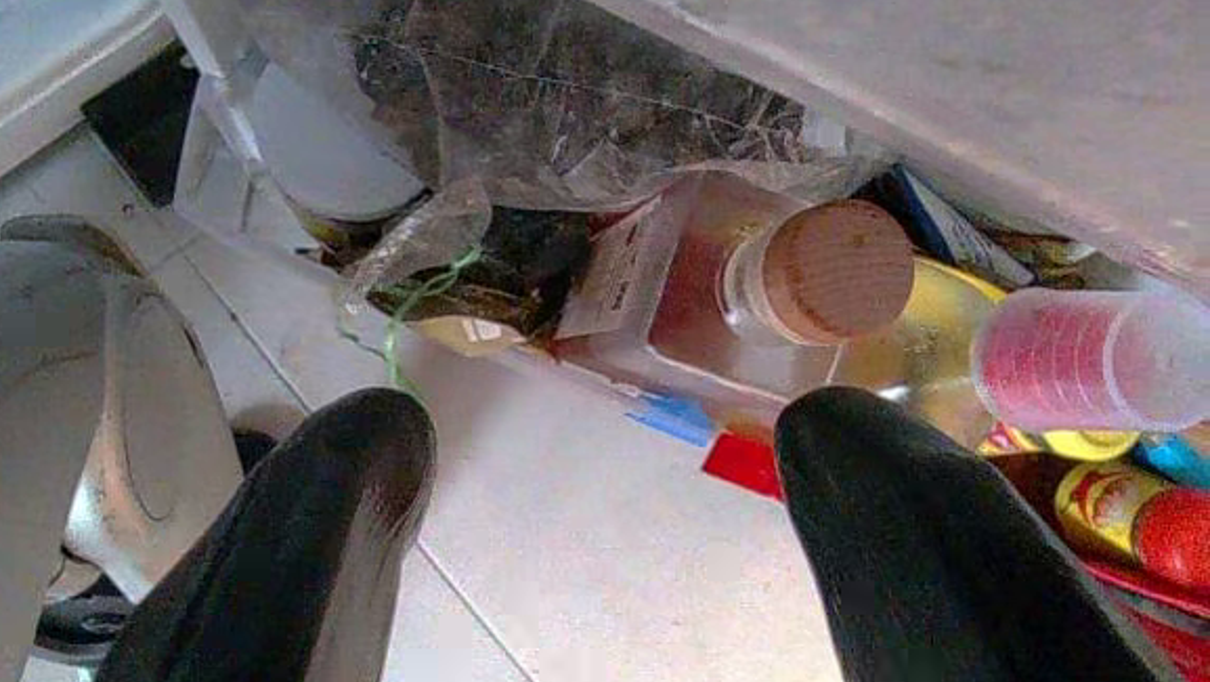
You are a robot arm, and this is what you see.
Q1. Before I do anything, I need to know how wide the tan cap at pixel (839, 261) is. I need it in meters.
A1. 0.034 m

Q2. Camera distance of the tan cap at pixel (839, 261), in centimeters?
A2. 19.2 cm

